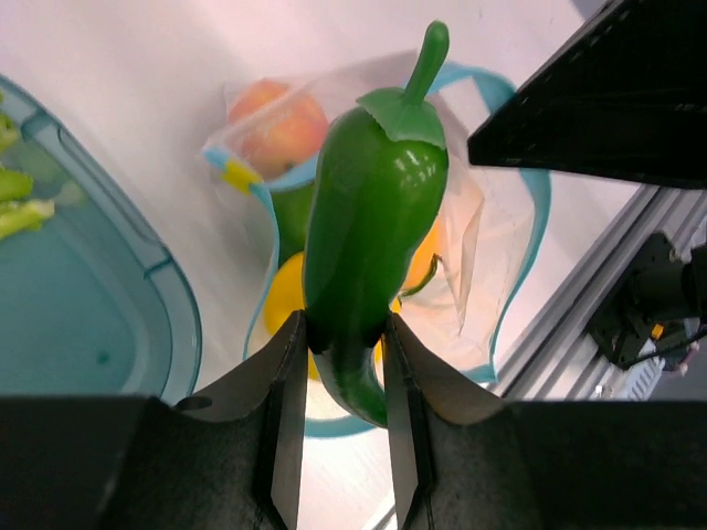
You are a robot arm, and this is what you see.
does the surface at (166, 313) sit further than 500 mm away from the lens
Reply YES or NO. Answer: NO
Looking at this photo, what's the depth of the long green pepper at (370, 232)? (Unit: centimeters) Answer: 10.0
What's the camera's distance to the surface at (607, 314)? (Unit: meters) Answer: 0.480
